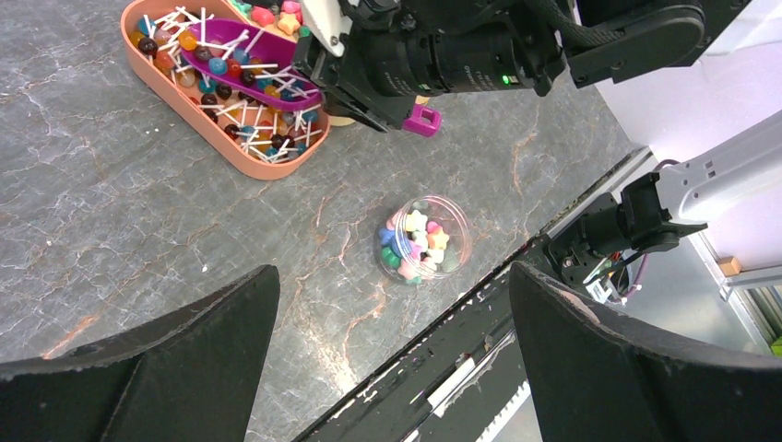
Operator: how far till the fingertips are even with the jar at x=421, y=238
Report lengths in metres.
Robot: about 0.176 m
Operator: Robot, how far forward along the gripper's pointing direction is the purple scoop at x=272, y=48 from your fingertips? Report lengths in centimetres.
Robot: about 27.0 cm
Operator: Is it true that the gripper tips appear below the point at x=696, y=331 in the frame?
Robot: no
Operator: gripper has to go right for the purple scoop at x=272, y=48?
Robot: no
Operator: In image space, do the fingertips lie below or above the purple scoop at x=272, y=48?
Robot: below
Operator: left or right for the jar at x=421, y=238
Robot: right
